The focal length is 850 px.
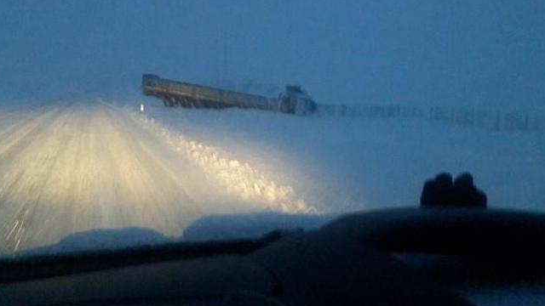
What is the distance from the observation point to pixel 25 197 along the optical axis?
11.4 meters

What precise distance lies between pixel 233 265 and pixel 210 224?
2184 mm

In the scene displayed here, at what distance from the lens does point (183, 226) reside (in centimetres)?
949

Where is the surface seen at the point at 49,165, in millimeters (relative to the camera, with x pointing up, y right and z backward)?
(-224, -4049, -15497)

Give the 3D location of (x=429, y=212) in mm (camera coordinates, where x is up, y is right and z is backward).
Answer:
(-248, 658, -3574)

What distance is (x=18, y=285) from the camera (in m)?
3.93

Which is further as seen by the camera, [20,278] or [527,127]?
[527,127]

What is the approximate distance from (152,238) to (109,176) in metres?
8.68

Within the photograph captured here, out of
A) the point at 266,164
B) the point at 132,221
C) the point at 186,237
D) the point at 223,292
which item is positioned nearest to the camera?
the point at 223,292

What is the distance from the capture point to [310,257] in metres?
3.25

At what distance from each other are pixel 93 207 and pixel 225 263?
23.8ft

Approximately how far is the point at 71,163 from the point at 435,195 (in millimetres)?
12054

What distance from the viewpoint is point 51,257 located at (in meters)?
4.43

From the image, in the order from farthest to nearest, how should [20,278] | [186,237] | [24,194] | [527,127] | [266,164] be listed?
1. [527,127]
2. [266,164]
3. [24,194]
4. [186,237]
5. [20,278]

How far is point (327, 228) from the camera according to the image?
356 cm

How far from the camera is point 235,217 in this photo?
235 inches

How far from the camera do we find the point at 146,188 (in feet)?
41.8

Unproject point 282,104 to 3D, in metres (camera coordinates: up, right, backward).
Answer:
(2.07, 0.42, -36.65)

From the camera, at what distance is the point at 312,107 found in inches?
1445

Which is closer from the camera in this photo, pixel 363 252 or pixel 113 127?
pixel 363 252

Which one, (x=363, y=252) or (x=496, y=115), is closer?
(x=363, y=252)

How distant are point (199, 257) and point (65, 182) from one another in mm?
9226

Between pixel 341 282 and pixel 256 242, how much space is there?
180cm
